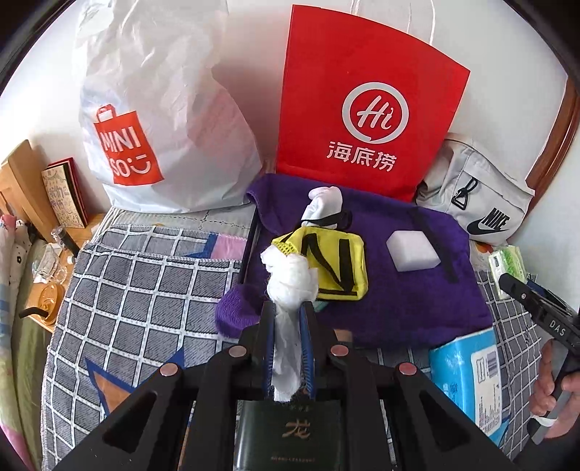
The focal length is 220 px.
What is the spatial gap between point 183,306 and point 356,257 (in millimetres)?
190

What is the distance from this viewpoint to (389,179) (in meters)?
0.29

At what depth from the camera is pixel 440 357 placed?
0.19 m

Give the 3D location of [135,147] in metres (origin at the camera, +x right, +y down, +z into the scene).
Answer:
(-0.148, -0.103, 0.164)

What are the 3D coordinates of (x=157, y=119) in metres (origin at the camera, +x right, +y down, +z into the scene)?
(-0.113, -0.116, 0.146)

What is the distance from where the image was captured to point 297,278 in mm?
114

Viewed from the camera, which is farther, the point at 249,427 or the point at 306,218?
the point at 306,218

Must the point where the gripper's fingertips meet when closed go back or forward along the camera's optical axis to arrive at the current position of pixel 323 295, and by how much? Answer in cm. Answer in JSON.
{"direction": "forward", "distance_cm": 7.9}

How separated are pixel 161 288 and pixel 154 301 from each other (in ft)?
0.06

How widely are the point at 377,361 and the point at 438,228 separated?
24.5 centimetres

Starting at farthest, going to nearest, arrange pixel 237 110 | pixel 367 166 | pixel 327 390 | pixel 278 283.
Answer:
1. pixel 367 166
2. pixel 237 110
3. pixel 278 283
4. pixel 327 390

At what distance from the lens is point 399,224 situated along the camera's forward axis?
0.31m

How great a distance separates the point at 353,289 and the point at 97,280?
310mm

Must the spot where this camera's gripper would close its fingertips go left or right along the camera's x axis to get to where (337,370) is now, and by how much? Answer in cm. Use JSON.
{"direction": "right", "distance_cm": 1.8}

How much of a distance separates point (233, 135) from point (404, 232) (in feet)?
0.81

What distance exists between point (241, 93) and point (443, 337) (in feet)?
1.43

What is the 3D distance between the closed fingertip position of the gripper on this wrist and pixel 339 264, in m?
0.11

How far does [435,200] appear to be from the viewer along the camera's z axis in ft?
1.06

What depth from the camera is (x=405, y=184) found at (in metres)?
0.29

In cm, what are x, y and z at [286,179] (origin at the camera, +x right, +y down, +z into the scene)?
(0.0, -10.1, 29.9)

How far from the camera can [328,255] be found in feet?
0.75

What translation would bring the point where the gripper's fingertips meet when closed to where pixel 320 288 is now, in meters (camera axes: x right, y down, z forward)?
(0.033, 0.000, 0.080)

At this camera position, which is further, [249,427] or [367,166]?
[367,166]

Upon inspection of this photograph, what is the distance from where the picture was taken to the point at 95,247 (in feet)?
0.75

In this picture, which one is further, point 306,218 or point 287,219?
point 287,219

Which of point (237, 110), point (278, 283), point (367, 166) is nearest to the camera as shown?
point (278, 283)

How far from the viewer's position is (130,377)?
159mm
